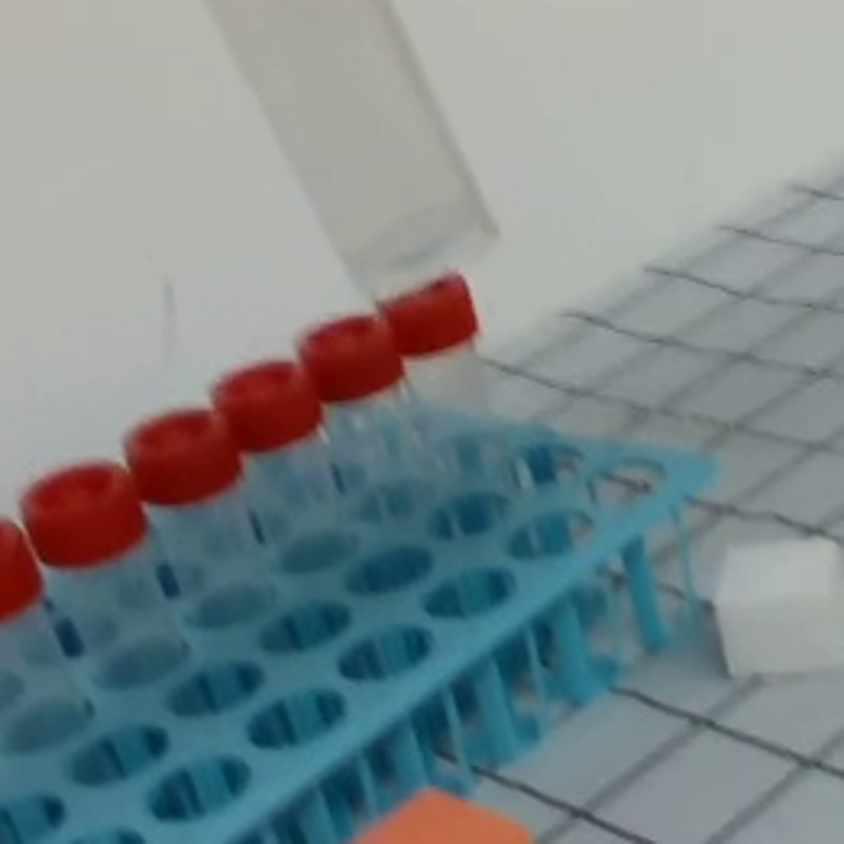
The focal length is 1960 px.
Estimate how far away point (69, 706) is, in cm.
51.3
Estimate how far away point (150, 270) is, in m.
0.728
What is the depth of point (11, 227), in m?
0.686
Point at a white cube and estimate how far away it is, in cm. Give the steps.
Position in the image: (784, 616)
Endpoints: (776, 541), (786, 670)
Size in the image = √((786 - 776)² + (670 - 541)²) = 129 px
True size ≈ 3.8 cm
Depth = focal length × true size / size in the image = 1960 × 3.8 / 129 = 57.7 cm
